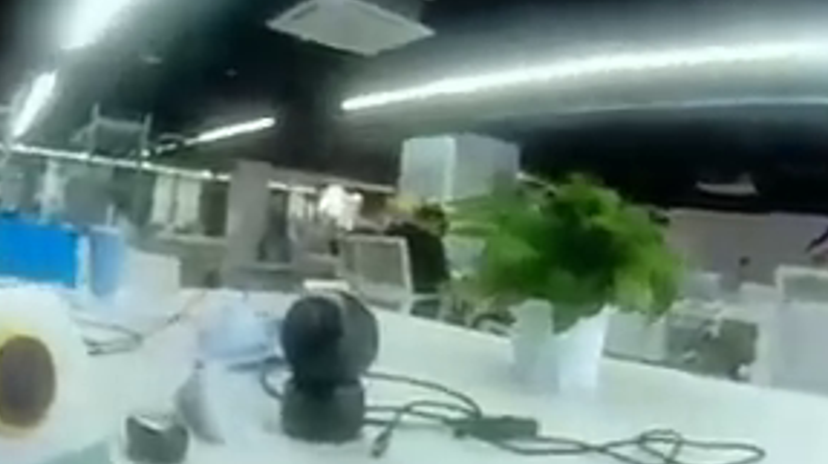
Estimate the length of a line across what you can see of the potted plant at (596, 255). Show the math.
Real span ≈ 24.9 cm
Endpoints: (504, 307), (655, 222)
Span in pixels = √((655 − 504)² + (307 − 222)²) = 173 px
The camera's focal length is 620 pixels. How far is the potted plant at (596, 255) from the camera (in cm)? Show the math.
Depth = focal length × real span ÷ span in pixels = 620 × 24.9 ÷ 173 = 89.2 cm
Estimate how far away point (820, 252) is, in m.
4.703
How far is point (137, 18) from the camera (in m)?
3.992
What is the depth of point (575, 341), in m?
0.900
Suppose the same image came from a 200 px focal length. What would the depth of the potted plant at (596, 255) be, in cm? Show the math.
Depth = focal length × real span ÷ span in pixels = 200 × 24.9 ÷ 173 = 28.8 cm
